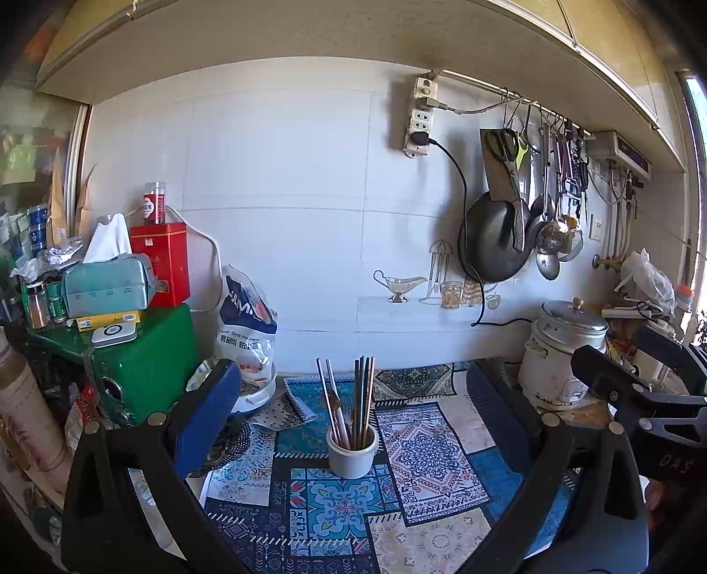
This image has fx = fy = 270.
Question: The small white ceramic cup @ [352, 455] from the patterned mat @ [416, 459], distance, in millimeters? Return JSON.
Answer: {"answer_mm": 172}

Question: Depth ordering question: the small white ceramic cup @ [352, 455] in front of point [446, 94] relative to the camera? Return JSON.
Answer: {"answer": true}

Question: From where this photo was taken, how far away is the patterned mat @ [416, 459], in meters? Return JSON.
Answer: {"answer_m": 0.47}

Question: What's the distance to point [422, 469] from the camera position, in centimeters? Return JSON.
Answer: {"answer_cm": 44}

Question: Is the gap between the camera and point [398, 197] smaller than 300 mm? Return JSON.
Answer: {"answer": false}

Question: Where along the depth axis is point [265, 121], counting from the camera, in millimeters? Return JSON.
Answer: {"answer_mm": 512}

